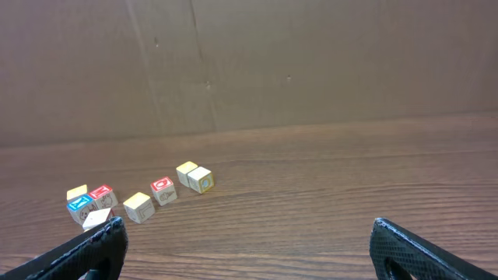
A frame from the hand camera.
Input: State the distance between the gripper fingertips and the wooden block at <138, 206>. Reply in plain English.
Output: Something like 32.1 cm.
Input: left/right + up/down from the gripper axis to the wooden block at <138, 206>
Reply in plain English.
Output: It's 15.9 cm left and 17.1 cm down.
